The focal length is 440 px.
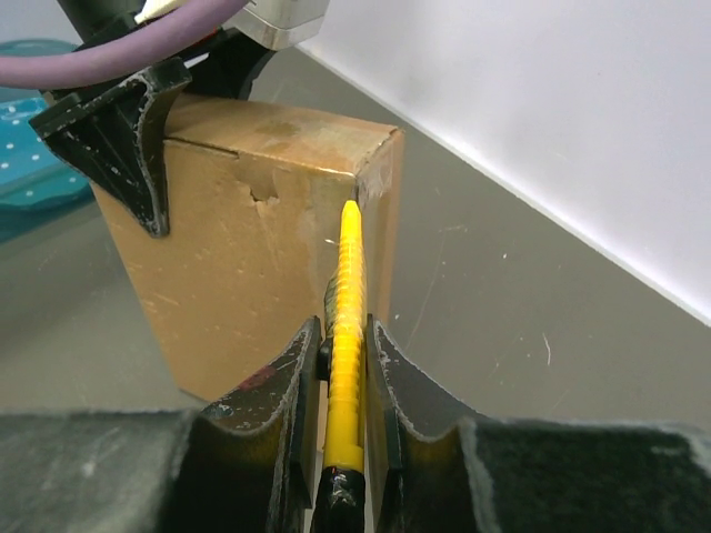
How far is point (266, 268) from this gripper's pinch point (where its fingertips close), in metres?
0.112

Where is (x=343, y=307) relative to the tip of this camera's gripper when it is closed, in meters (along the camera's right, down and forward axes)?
(0.000, -0.009, -0.016)

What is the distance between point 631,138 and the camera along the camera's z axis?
547mm

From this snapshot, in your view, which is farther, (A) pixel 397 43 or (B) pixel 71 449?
(A) pixel 397 43

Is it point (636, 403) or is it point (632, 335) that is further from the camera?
point (632, 335)

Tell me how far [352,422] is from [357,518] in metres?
0.021

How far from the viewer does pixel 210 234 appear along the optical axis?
25.0 centimetres

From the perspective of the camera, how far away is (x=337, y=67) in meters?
0.799

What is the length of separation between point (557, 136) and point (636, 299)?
0.247m

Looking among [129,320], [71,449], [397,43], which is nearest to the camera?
[71,449]

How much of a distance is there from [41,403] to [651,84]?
0.722 meters

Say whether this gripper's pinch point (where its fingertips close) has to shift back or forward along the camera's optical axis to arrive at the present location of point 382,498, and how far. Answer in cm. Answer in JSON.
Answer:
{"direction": "back", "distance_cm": 6.8}

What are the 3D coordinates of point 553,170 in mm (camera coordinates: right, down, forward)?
(293, -147, 638)

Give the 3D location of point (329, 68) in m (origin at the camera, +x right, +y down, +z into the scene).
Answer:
(-0.048, -0.370, 0.794)

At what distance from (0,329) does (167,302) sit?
0.236 metres

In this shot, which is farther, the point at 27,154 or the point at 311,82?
the point at 311,82

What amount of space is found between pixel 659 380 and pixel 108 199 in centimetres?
58.9

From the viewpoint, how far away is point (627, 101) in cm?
52.9

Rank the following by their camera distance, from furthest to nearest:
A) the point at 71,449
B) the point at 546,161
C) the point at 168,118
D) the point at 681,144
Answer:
the point at 546,161 → the point at 681,144 → the point at 168,118 → the point at 71,449

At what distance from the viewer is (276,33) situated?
0.175 metres

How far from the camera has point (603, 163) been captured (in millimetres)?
586

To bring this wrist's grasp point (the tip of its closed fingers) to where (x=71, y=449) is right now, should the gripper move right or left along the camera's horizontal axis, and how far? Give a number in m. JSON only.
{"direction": "left", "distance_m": 0.017}

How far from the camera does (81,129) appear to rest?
219 millimetres

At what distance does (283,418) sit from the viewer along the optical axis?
0.252 ft

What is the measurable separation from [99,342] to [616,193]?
660 mm

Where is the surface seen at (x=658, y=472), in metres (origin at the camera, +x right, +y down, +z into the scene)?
(0.023, 0.015, 0.032)

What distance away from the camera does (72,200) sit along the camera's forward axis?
0.508 m
